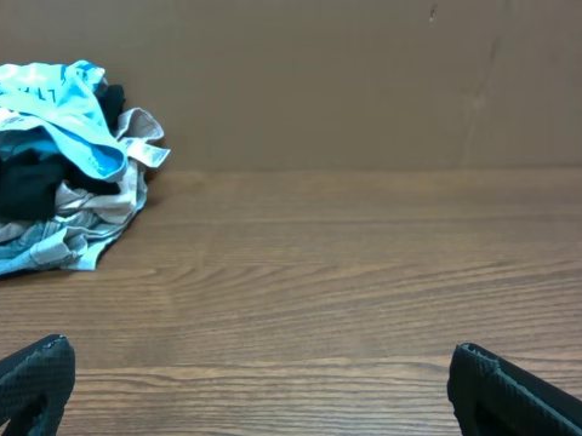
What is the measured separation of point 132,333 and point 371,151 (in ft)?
1.466

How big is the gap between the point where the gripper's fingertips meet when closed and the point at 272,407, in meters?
0.197

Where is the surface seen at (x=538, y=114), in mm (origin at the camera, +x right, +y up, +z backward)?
(376, 158, -622)

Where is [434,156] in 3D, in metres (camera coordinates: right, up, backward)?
(0.226, 0.097, -0.641)

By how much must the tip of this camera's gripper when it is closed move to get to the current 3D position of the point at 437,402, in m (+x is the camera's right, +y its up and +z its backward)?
(0.109, -0.095, -0.185)

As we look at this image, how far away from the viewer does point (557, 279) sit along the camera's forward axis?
0.410 m

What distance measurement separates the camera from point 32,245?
1.174 feet

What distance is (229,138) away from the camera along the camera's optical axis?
58.6 centimetres

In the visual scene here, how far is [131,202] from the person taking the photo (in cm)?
43.8

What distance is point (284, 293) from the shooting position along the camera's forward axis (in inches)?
14.58

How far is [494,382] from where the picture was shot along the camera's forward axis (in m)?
0.081

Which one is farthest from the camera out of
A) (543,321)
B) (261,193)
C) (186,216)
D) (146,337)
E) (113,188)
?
(261,193)

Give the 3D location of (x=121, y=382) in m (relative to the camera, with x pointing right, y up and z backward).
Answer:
(-0.123, -0.119, -0.276)

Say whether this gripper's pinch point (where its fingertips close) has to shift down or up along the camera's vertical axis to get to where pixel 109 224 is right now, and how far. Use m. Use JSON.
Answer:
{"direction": "up", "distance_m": 0.027}

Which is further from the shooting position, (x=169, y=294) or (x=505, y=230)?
(x=505, y=230)

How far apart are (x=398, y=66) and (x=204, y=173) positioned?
0.319 meters

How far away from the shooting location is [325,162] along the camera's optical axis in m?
0.625

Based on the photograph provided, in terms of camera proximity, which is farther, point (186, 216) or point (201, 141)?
point (201, 141)

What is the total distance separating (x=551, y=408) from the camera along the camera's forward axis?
6.7 cm

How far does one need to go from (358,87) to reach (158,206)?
1.061 ft

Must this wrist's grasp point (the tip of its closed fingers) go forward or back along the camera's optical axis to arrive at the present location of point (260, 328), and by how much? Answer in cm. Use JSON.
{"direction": "forward", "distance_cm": 23.5}

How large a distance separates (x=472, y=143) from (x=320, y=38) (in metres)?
0.295

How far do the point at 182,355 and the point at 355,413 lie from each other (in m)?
0.134

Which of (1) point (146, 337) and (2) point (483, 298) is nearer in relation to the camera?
(1) point (146, 337)

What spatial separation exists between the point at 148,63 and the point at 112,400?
423 mm

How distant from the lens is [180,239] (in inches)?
17.30

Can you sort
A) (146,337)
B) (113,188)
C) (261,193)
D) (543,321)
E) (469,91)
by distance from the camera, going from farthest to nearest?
(469,91) → (261,193) → (113,188) → (543,321) → (146,337)
